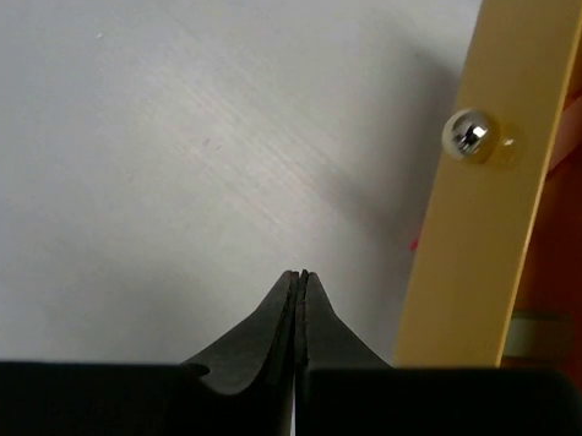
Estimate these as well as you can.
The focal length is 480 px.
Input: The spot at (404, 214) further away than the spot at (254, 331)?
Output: yep
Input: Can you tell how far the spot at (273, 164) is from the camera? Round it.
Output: 32 centimetres
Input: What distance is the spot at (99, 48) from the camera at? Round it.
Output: 30 centimetres
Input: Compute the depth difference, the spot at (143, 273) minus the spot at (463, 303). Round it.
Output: 12 centimetres
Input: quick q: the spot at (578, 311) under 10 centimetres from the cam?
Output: nope
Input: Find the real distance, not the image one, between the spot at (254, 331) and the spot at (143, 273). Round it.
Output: 23 centimetres
